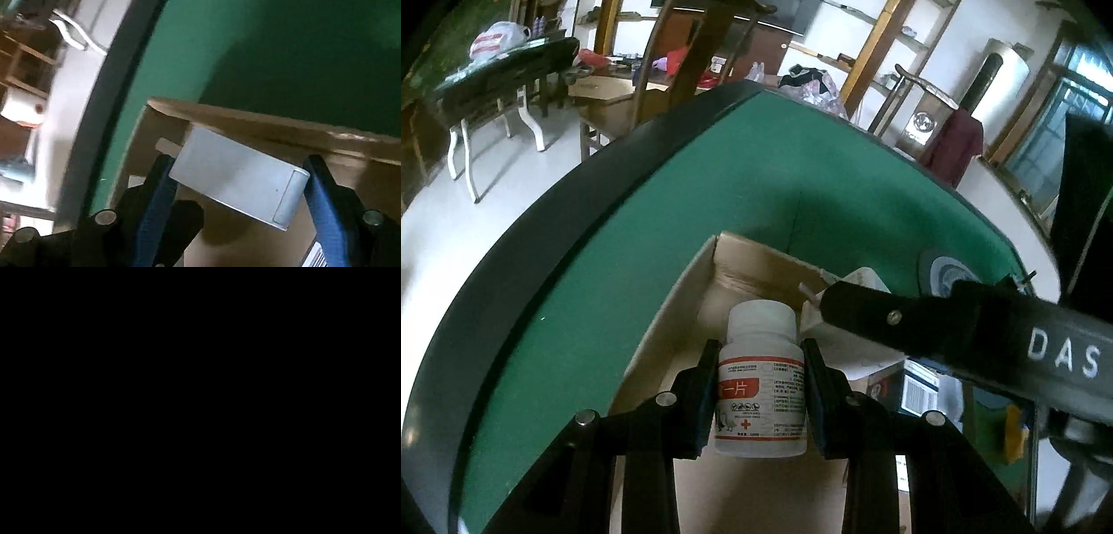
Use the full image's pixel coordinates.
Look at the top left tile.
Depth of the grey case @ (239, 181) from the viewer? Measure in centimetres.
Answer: 10 cm.
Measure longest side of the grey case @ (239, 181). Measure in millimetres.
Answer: 48 mm.
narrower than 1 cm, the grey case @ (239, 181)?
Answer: No.
